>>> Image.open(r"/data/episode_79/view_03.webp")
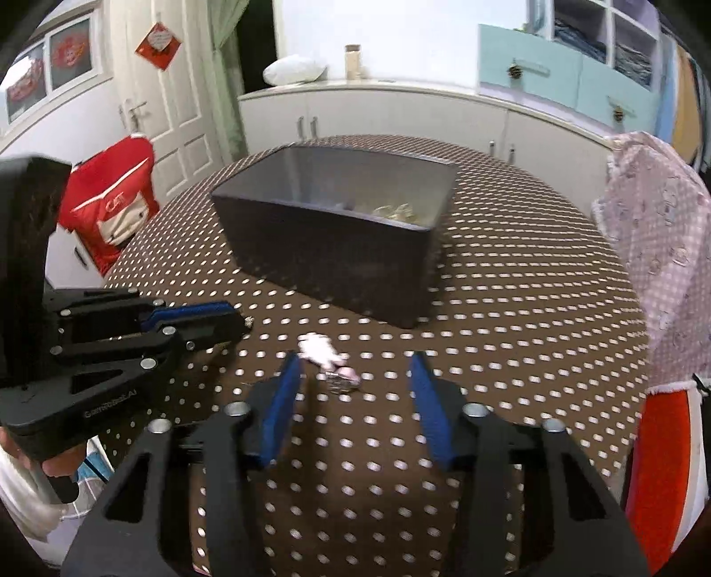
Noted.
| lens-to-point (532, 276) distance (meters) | 0.180 |
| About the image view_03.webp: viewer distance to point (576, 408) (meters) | 0.107 |
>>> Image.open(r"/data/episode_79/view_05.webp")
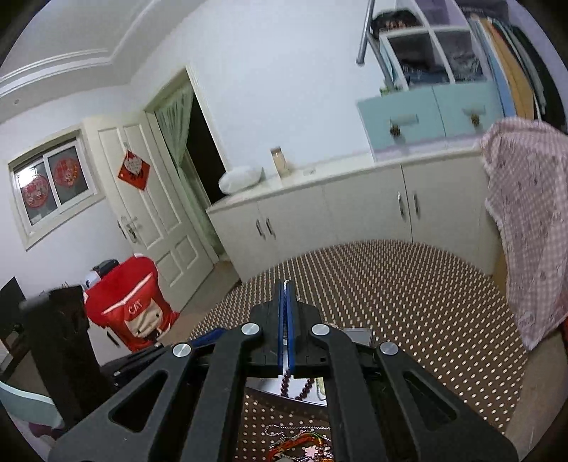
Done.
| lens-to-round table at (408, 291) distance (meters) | 0.302 |
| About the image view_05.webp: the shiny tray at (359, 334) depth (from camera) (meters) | 0.206 |
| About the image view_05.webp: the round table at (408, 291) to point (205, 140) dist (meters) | 2.339 |
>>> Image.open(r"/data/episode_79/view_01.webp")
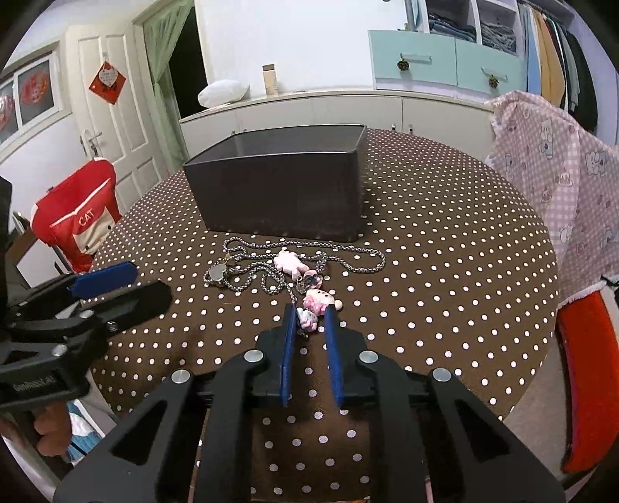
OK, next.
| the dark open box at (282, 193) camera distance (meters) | 0.162 |
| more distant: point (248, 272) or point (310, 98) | point (310, 98) |
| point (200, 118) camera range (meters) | 1.013 |
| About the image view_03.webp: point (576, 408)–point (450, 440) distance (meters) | 0.114 |
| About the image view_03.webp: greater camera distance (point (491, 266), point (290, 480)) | point (491, 266) |
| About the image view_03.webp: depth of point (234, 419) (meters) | 0.067 |
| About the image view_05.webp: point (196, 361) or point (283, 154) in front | point (196, 361) |
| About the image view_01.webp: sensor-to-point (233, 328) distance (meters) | 0.129 |
